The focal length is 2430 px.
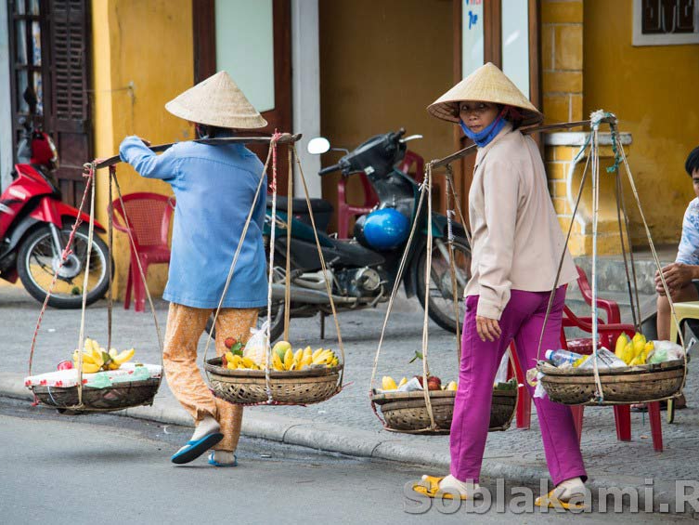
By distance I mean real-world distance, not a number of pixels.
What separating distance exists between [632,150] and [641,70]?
0.72m

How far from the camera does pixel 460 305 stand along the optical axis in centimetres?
2039

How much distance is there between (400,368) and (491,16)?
14.9ft

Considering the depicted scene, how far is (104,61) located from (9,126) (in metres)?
4.09

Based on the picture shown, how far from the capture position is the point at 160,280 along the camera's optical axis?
23.6 metres

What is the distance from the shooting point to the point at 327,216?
19.8 metres

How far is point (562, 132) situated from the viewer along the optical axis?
1967cm

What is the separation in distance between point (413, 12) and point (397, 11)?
0.23 m

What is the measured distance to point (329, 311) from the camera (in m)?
18.9

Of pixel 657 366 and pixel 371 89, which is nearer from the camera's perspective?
pixel 657 366

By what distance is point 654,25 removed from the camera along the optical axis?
20796mm

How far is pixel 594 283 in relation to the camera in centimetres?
934

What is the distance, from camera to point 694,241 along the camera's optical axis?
13.6 meters

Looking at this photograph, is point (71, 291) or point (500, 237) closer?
point (500, 237)

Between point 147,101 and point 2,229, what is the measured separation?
2146mm

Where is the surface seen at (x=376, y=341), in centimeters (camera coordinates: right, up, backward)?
(21, -61, -1886)

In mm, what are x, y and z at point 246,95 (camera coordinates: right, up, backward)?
(-978, 1586, -23094)

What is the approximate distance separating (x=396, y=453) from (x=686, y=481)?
2041mm

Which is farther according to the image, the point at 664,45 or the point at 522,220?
the point at 664,45

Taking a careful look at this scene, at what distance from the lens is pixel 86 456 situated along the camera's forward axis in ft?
40.1

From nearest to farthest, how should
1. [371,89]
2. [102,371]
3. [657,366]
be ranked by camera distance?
[657,366]
[102,371]
[371,89]

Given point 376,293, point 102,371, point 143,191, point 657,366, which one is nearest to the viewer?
point 657,366

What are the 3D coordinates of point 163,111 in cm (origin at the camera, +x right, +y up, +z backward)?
(-177, 143, -2320)
